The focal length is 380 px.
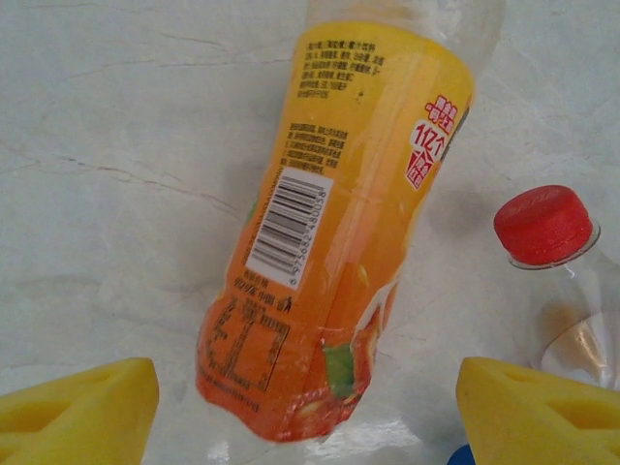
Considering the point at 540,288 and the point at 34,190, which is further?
the point at 540,288

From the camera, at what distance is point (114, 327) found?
16.4 centimetres

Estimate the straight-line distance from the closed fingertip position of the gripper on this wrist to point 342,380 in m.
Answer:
0.028

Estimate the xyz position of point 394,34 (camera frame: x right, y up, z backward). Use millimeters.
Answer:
(25, 54, -103)

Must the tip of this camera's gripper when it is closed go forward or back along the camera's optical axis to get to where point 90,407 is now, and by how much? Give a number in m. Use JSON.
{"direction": "back", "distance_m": 0.027}

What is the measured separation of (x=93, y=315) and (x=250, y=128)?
10.5 cm

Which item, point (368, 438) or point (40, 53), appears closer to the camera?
point (40, 53)

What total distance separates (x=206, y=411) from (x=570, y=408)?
149 mm

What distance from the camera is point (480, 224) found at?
0.178m

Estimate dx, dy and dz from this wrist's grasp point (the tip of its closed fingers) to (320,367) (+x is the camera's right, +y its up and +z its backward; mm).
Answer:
(4, -4, -19)

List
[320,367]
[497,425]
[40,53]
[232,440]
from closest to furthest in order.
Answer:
[497,425]
[320,367]
[40,53]
[232,440]

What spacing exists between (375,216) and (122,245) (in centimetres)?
11.0

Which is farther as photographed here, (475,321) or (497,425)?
(475,321)

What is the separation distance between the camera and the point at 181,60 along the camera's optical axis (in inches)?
6.03

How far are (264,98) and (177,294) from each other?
0.092m

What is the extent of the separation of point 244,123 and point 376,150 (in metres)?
0.074

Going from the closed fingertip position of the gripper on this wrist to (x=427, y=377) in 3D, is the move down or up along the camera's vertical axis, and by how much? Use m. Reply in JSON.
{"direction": "down", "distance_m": 0.035}

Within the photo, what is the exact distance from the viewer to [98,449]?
6.8 centimetres

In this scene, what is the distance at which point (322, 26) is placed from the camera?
113 mm

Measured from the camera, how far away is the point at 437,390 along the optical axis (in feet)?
0.611

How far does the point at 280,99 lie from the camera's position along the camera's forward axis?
0.524 feet

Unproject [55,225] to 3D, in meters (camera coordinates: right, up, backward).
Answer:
(-0.103, 0.004, -0.156)

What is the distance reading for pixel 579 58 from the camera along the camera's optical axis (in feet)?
0.566

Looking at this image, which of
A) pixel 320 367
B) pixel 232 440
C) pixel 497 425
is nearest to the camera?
pixel 497 425

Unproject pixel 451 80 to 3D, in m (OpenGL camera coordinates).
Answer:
(0.042, 0.043, -0.107)

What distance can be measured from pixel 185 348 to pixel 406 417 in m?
0.112

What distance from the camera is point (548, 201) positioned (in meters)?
0.136
